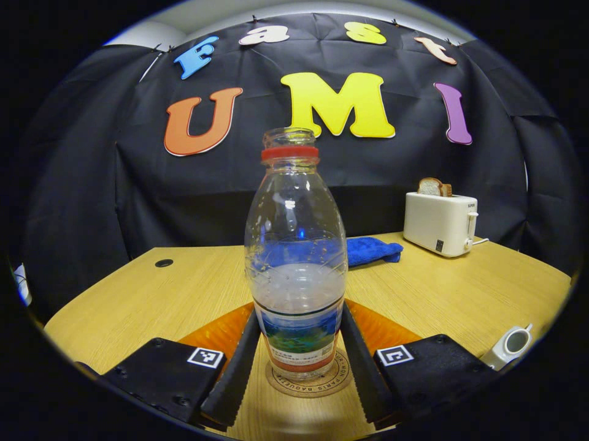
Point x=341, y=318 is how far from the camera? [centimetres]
11.2

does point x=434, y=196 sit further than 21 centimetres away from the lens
yes

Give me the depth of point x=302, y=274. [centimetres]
8.6

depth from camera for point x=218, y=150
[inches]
20.0

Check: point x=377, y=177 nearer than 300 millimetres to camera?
no

